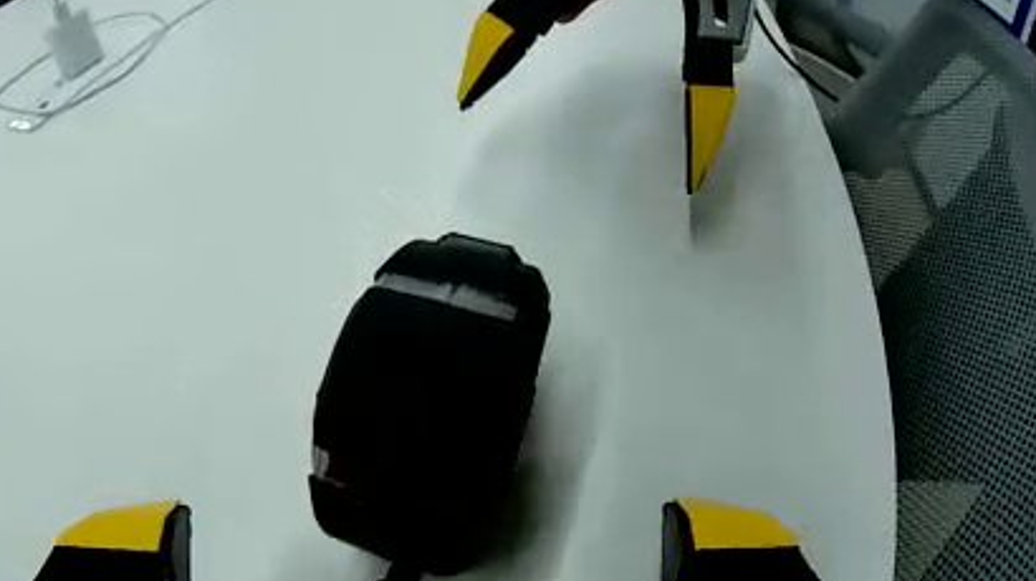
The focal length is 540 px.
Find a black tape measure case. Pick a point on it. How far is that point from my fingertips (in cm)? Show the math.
Where the fingertips would meet: pixel (456, 510), depth ≈ 11.6 cm
Black tape measure case: pixel (425, 395), depth ≈ 10.3 cm
Ahead = object depth - fingertip depth = 10.3 - 11.6 = -1.3 cm
Right of the fingertips ≈ -0.7 cm
Down from the fingertips ≈ -3.2 cm
Total distance = √(ahead² + right² + down²) = √((-1.3)² + (-0.7)² + (-3.2)²) = 3.5 cm
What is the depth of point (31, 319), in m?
0.213
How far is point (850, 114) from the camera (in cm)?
30.0
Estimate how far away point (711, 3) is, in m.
0.200
